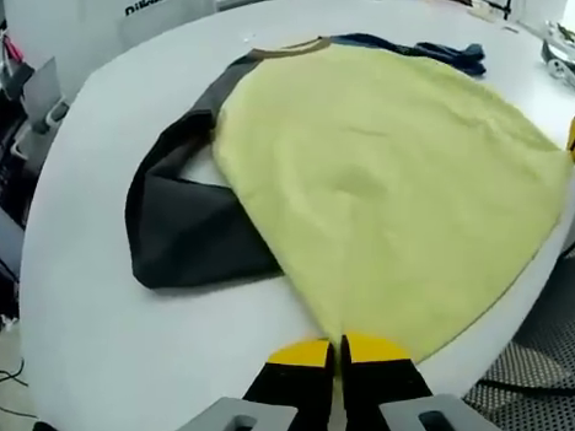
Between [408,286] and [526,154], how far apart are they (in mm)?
208

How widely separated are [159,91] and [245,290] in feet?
1.180

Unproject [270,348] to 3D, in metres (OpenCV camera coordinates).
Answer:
(-0.011, 0.071, 0.127)

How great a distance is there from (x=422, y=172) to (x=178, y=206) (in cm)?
17.3

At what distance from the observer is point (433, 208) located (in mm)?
153

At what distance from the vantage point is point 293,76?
279mm

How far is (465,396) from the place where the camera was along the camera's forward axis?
9.2 cm

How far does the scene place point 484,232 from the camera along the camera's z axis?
13.8 centimetres

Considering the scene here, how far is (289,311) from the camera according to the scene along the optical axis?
13.7cm

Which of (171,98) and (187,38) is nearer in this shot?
(171,98)

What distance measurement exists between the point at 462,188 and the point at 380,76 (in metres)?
0.179

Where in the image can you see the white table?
[118,332]

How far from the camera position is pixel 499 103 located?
0.216 metres

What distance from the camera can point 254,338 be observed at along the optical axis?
13.2 cm

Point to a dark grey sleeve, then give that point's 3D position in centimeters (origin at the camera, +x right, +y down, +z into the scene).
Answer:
[192,233], at (-6.0, 1.1, 15.6)

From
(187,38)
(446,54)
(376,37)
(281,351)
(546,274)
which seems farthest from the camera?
(187,38)

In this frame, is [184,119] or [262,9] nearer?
[184,119]

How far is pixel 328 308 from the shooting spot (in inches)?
4.98

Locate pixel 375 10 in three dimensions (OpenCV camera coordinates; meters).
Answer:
(0.231, -0.628, 0.576)
